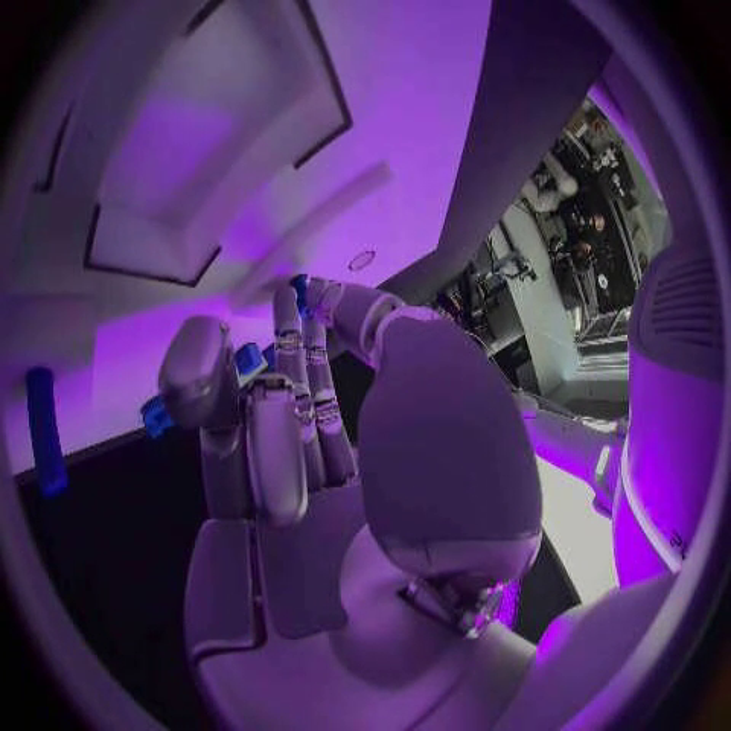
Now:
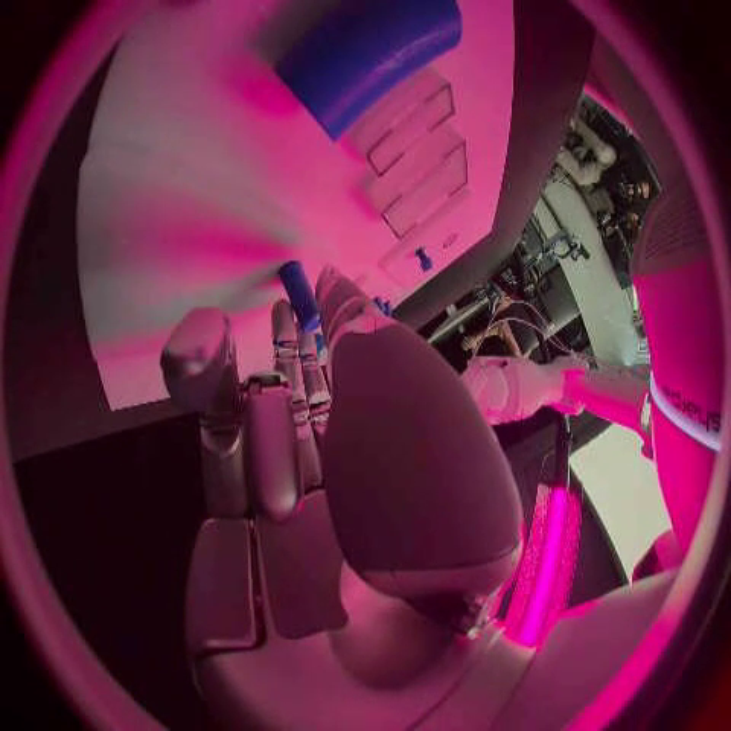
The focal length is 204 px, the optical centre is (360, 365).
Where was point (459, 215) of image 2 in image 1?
[375, 220]
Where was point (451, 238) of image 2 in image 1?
[366, 257]
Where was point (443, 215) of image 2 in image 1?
[336, 218]
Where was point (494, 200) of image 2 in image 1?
[443, 202]
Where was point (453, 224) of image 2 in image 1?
[364, 235]
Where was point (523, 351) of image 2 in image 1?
hidden
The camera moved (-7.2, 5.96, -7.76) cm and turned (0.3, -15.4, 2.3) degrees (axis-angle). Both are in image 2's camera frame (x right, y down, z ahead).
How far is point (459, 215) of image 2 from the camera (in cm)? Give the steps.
Match in image 1: (375, 220)
Lens distortion: too large to triangulate
Depth ~ 18.8 cm
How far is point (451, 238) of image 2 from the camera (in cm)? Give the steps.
Match in image 1: (366, 257)
Lens distortion: too large to triangulate
Depth ~ 22.0 cm
